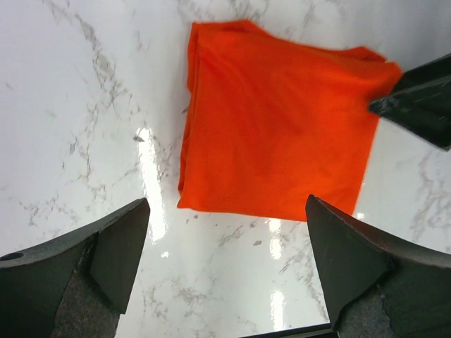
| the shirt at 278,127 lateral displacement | right: 5.4 cm |
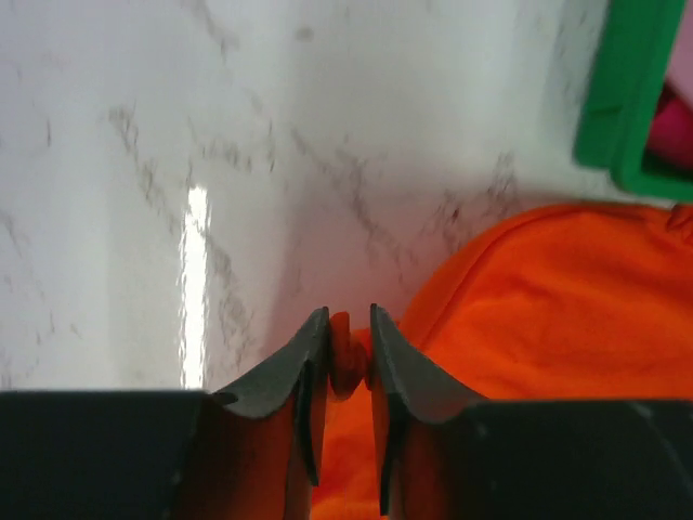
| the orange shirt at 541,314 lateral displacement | right: 13.2 cm |
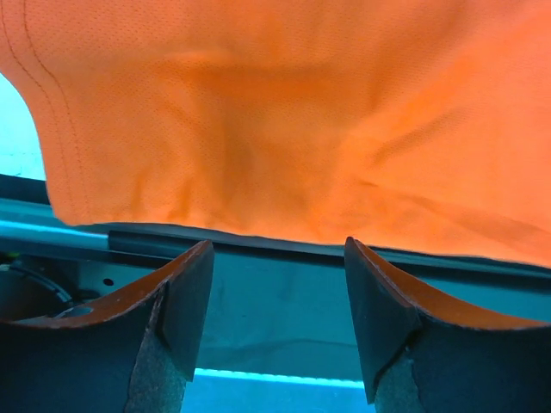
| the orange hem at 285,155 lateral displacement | right: 0.4 cm |
